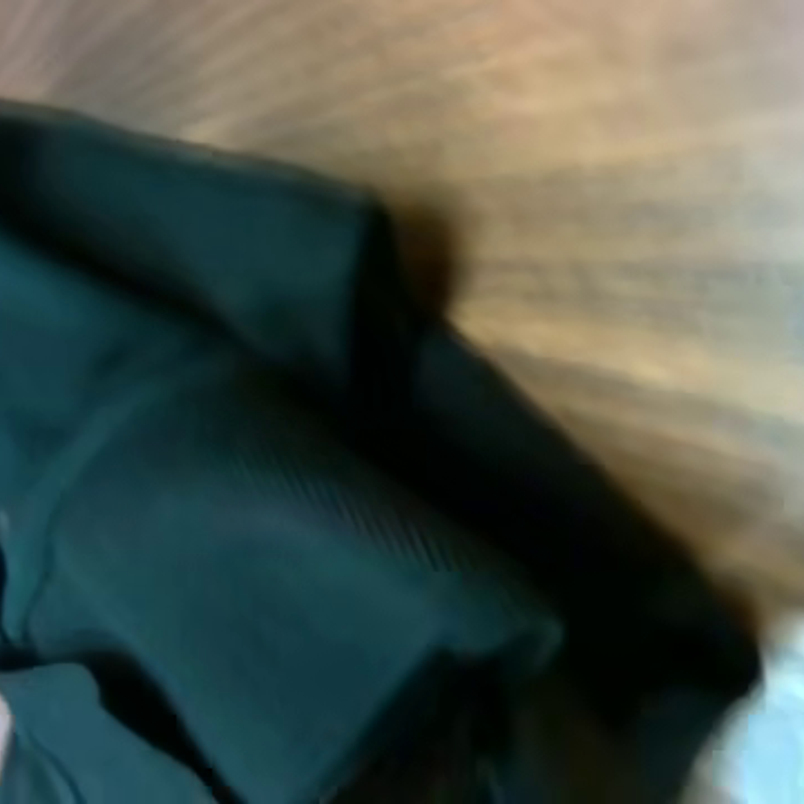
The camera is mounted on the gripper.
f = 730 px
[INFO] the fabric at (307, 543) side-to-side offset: left 2.8 cm
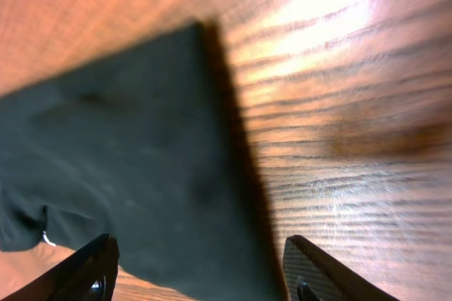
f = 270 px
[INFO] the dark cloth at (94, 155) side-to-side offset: left 7.4 cm
